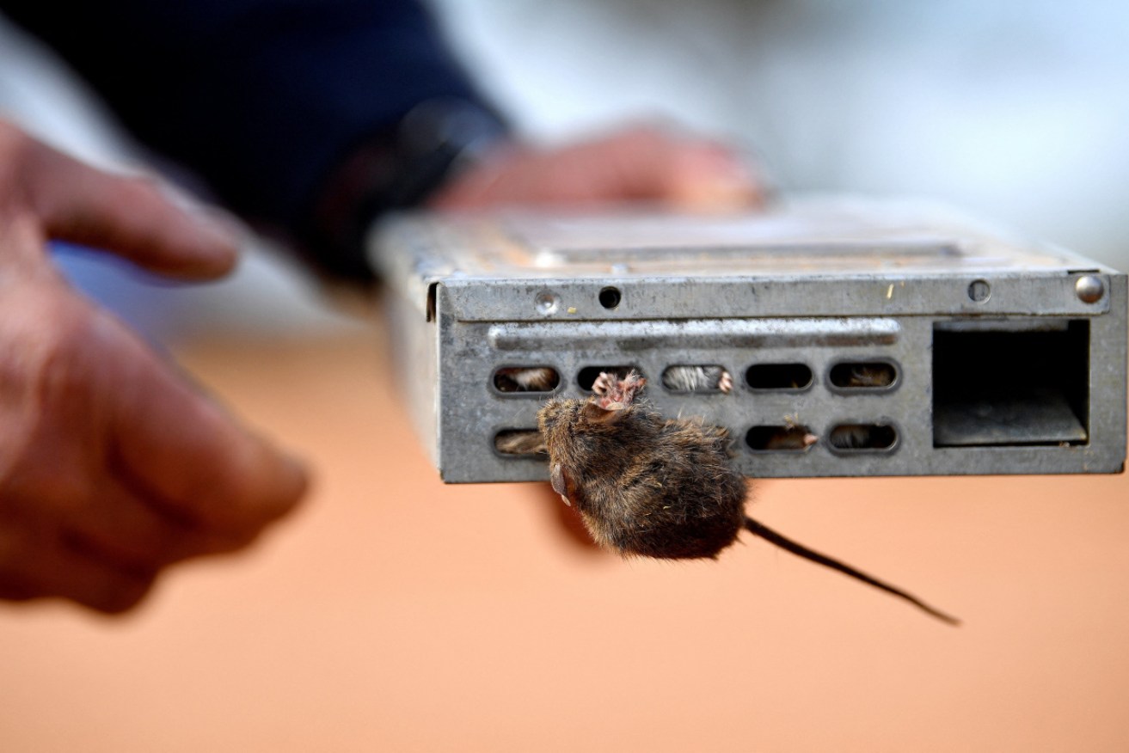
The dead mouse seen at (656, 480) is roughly 3.3 cm across.
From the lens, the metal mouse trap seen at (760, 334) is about 44.6 cm away.
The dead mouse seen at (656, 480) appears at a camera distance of 43.0 cm.
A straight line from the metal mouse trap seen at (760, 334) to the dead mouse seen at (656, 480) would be 4.4 cm long.
